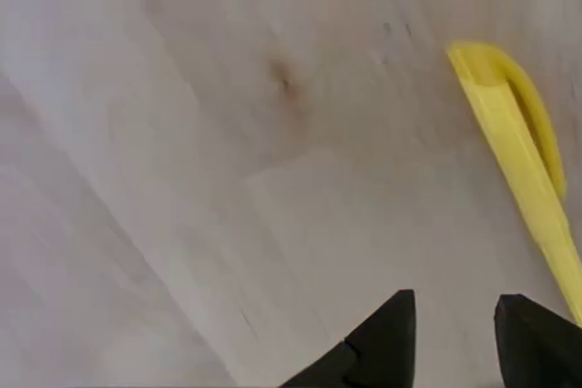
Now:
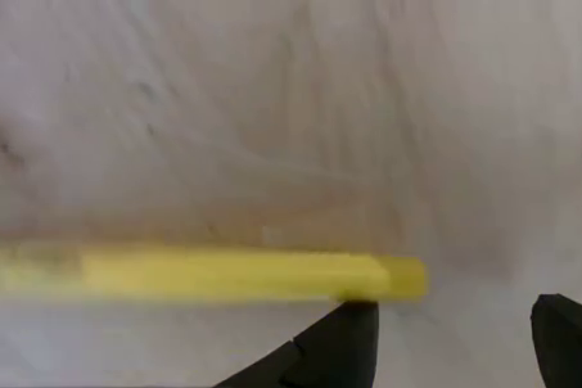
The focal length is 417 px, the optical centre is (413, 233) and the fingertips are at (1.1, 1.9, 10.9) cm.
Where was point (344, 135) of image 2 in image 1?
[538, 56]
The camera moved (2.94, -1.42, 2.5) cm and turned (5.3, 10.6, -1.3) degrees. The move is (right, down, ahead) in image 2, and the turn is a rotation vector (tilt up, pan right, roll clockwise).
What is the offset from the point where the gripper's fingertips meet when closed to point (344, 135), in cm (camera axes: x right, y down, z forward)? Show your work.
Match in image 1: (538, 56)
Lens distortion: small
Corrected for the turn = (538, 56) rotated by (-5.3, -10.6, 1.3) degrees = (458, 107)
Shift in x = 458 - 344 = 114 px
Pixels from centre = 458 - 413 = 45 px
Depth = (focal length * move right - pixels from centre * move ahead) / shift = (417 * 2.94 - 45 * 2.5) / 114 = (1225.98 - 112.5) / 114 = 1113.48 / 114 = 9.8 cm
Right of the camera = (x - centre x) * depth / focal length = (344 - 413) * 9.8 / 417 = -1.6 cm
Down from the camera = (y - centre y) * depth / focal length = (135 - 233) * 9.8 / 417 = -2.3 cm
From the fingertips = (right, down, depth) - fingertips = (-1.6, -2.3, 9.8) - (1.1, 1.9, 10.9) = (-2.7, -4.2, -1.1) cm
Between the fingers? no
